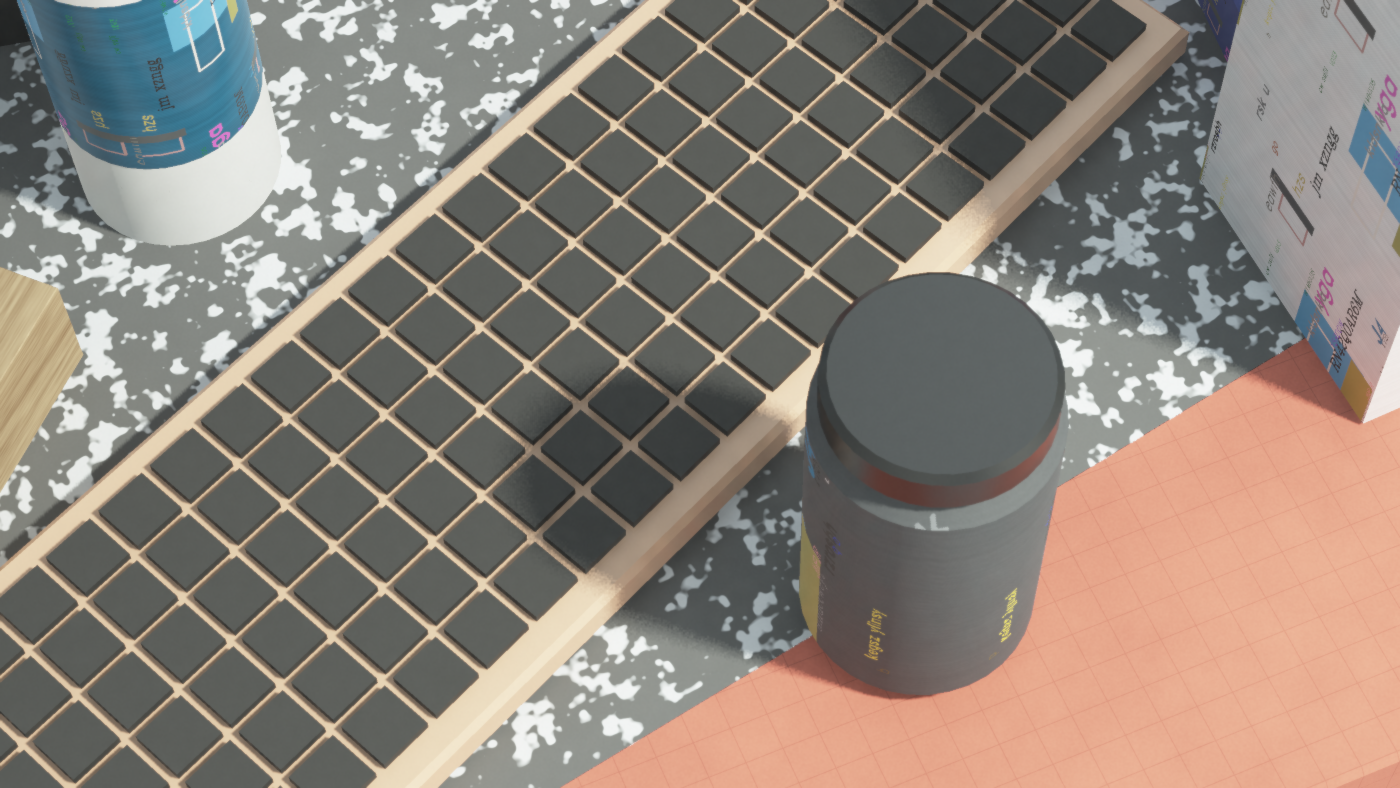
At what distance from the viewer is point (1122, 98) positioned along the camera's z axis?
874mm

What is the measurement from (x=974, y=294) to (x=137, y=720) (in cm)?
24.8

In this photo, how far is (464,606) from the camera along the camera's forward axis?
2.597 ft

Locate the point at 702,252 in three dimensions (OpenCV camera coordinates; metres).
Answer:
(0.001, -0.040, 0.843)

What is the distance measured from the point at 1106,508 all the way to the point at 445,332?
19.1 cm

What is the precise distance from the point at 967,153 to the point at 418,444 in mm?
182

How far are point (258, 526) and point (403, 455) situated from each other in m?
0.044

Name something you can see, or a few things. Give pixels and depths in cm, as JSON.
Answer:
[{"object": "jar", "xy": [929, 480], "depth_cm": 68.8}]

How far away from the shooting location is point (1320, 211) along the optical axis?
0.803 metres

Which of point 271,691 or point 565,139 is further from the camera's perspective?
point 565,139

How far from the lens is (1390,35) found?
0.726m

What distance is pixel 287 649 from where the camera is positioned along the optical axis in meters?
0.783

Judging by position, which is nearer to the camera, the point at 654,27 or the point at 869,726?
the point at 869,726

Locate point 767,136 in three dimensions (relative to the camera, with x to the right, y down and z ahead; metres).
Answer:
(0.020, -0.075, 0.862)

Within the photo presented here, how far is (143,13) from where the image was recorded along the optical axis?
77.2cm

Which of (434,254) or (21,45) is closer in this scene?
(434,254)

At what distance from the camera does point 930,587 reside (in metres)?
0.729

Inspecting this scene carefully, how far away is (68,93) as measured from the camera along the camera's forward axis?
2.654ft
